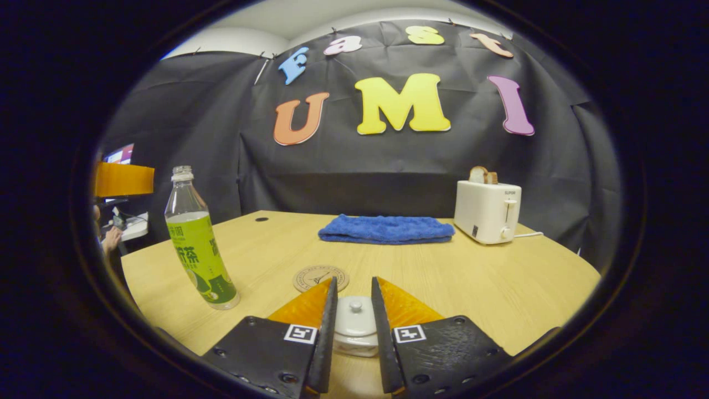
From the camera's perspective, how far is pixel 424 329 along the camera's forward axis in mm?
60

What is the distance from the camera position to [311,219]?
2.182 feet

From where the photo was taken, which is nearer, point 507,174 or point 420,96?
point 507,174

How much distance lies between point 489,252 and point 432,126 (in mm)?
510

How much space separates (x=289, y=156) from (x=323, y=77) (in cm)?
52.4

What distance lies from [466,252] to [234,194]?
3.504ft

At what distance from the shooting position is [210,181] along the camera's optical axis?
2.319 feet

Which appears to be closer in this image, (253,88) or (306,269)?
(306,269)

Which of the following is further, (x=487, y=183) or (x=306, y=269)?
(x=487, y=183)

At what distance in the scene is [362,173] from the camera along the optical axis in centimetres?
65.4

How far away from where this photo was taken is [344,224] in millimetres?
532

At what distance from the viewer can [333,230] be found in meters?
0.481

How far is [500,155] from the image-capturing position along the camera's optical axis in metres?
0.466

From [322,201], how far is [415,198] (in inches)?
14.67

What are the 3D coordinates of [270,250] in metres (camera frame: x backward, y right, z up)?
(-0.381, -0.209, -0.130)

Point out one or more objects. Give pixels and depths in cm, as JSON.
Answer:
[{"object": "round tan coaster", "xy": [317, 275], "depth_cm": 28.5}, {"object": "white toaster", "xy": [487, 211], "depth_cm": 34.1}, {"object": "folded blue towel", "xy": [386, 229], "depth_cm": 48.0}, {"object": "white teapot lid", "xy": [355, 318], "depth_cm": 8.9}]

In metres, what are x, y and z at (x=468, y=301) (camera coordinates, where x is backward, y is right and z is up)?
(-0.183, 0.164, -0.161)

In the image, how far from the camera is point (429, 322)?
6.5 centimetres
